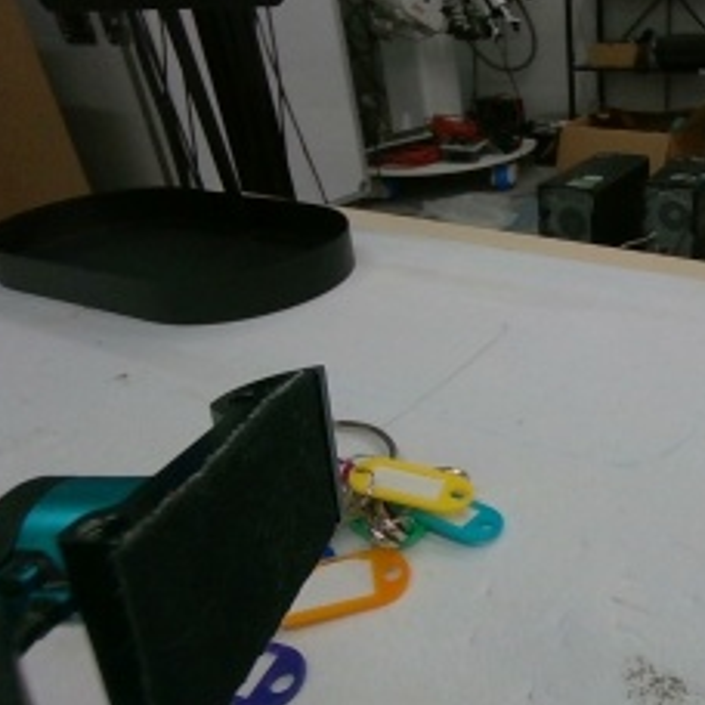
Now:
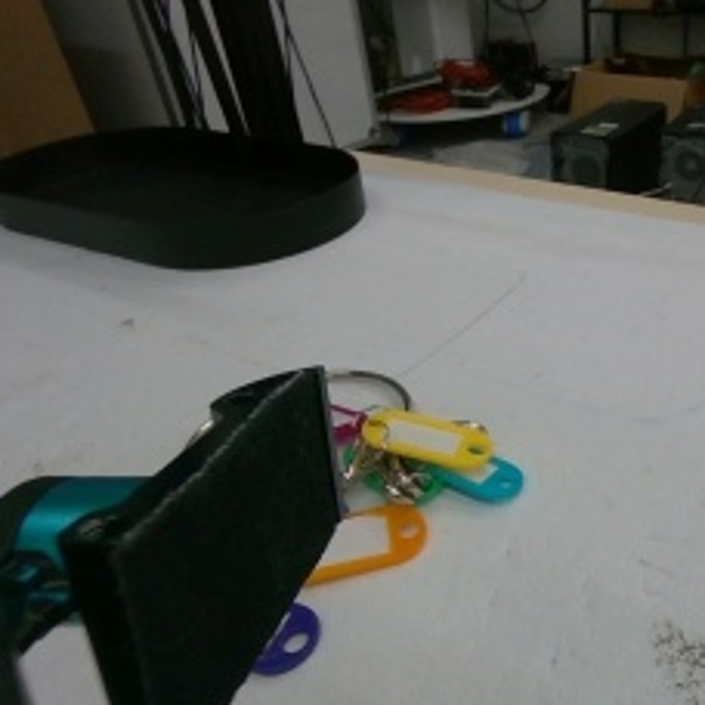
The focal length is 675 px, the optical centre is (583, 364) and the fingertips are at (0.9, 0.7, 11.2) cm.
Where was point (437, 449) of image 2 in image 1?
[421, 495]
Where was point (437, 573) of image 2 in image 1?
[420, 614]
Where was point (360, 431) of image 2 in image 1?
[347, 478]
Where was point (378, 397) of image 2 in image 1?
[365, 445]
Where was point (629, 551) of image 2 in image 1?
[603, 590]
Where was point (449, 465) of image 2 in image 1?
[432, 509]
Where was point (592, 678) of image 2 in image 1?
out of view
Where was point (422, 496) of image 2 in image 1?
[405, 539]
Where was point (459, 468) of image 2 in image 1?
[441, 512]
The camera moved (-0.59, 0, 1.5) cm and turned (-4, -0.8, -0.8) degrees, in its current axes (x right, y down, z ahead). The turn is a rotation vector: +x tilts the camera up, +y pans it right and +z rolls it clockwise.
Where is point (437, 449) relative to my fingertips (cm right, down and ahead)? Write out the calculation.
In image 1: (421, 495)
Lens distortion: small
With the camera's turn undone = (421, 495) rotated by (4, 0.8, 0.8) degrees = (431, 444)
Disparity in x = 431 − 437 = -6 px, too small to triangulate
Estimated depth ≈ 23.9 cm
Right of the camera = (x − centre x) × depth ÷ focal length = (437 − 583) × 23.9 ÷ 675 = -5.2 cm
Down from the camera = (y − centre y) × depth ÷ focal length = (449 − 364) × 23.9 ÷ 675 = 3.0 cm
Offset = (right, down, depth) − fingertips = (-5.2, 3.0, 23.9) − (0.9, 0.7, 11.2) = (-6.1, 2.3, 12.7) cm
Between the fingers? no
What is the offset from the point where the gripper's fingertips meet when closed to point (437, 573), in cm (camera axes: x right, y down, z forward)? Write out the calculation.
In image 1: (420, 614)
Lens distortion: small
With the camera's turn undone = (420, 614) rotated by (4, 0.8, 0.8) degrees = (430, 559)
Disparity in y = 559 − 573 = -14 px
Pixels from centre = 559 − 364 = 195 px
Depth = (focal length × move down − pixels from centre × move ahead) ÷ disparity = (675 × 0 − 195 × 1.5) ÷ (-14) = (0 − 292.5) ÷ (-14) = -292.5 ÷ (-14) = 20.9 cm
Right of the camera = (x − centre x) × depth ÷ focal length = (437 − 583) × 20.9 ÷ 675 = -4.5 cm
Down from the camera = (y − centre y) × depth ÷ focal length = (573 − 364) × 20.9 ÷ 675 = 6.5 cm
Offset = (right, down, depth) − fingertips = (-4.5, 6.5, 20.9) − (0.9, 0.7, 11.2) = (-5.4, 5.8, 9.7) cm
Between the fingers? no
